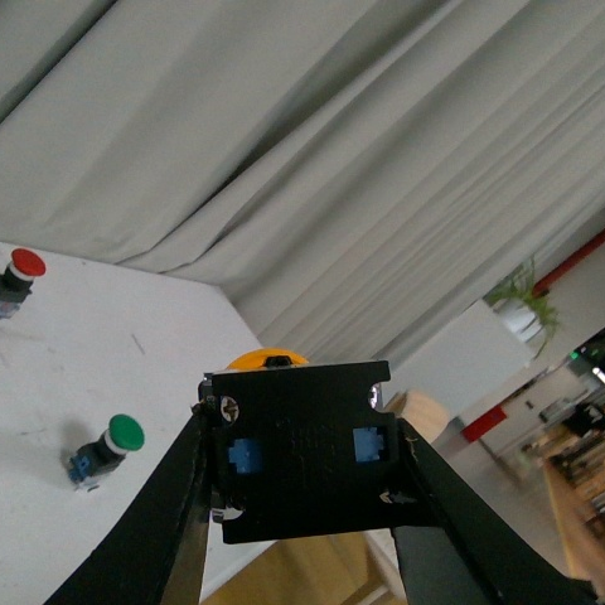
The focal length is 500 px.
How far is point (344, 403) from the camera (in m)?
0.088
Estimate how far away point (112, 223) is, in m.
0.705
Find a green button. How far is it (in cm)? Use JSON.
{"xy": [125, 429], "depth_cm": 45.5}
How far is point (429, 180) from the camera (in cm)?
104.7
